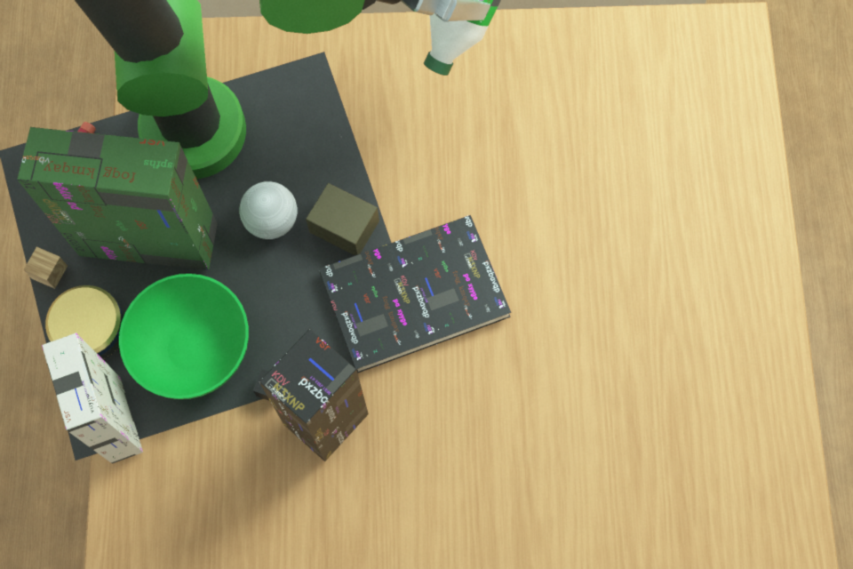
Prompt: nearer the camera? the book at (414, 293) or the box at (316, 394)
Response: The box is closer to the camera.

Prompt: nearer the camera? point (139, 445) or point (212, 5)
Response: Point (139, 445) is closer to the camera.

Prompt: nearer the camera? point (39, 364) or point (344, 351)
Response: Point (344, 351) is closer to the camera.

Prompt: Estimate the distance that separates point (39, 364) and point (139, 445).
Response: Roughly 0.93 metres.

